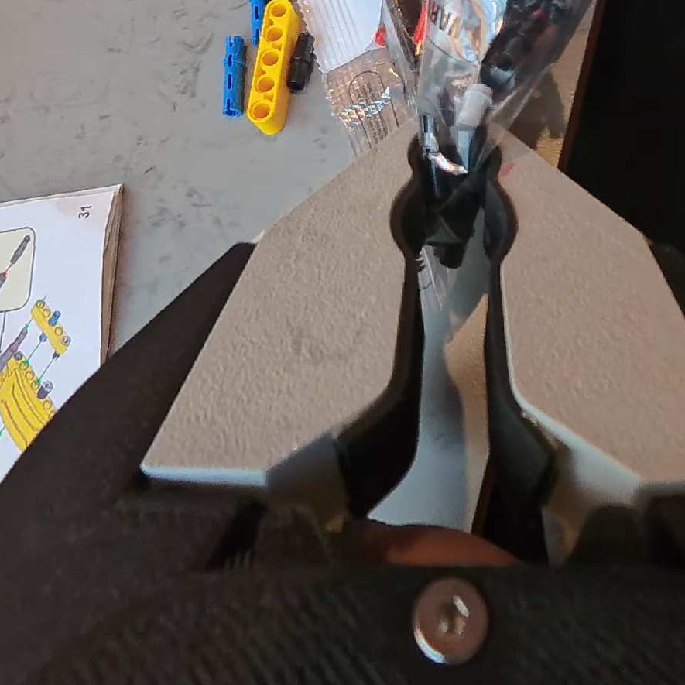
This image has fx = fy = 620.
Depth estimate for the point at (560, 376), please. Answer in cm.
7.4 cm
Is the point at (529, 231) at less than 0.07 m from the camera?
no
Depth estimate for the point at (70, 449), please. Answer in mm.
78 mm
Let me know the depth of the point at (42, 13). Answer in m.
0.200 m
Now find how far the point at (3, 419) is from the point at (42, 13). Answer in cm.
12.4 cm
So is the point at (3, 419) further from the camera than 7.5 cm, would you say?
yes
